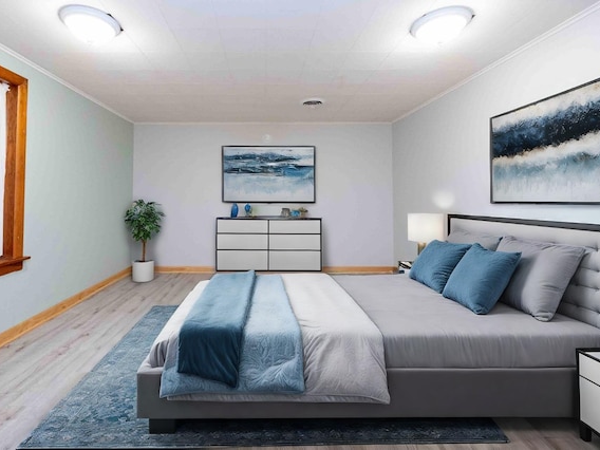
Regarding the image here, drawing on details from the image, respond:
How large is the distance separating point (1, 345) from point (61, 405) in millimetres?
1365

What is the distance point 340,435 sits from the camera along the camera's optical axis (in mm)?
1882

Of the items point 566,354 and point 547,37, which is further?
point 547,37

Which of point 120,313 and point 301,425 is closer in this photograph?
point 301,425

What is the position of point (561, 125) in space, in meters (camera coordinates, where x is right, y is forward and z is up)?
(1.88, 2.73, 0.72)

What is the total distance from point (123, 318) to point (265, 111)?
10.7ft

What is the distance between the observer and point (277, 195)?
6.04 meters

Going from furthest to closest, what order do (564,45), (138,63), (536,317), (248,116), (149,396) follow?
(248,116) > (138,63) > (564,45) > (536,317) > (149,396)

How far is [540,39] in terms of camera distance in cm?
293

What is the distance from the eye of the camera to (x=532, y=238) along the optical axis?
2.84 meters

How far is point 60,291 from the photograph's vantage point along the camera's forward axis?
387 centimetres

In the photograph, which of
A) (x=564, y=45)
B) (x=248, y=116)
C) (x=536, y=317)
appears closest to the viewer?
(x=536, y=317)

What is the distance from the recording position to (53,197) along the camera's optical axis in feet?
12.2

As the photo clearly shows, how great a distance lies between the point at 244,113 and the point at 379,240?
9.75 feet

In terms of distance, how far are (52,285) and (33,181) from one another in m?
1.10

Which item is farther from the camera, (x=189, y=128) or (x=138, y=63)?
(x=189, y=128)

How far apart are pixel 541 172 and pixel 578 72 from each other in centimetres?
72

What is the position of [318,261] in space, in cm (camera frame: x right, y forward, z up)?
(28, 581, -57)

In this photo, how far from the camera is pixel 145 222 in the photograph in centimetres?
541

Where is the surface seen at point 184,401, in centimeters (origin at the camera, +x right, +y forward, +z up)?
(-58, 180, -88)

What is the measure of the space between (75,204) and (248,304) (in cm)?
306

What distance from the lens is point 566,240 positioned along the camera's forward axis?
2.52 meters

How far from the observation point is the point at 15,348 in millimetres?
2897
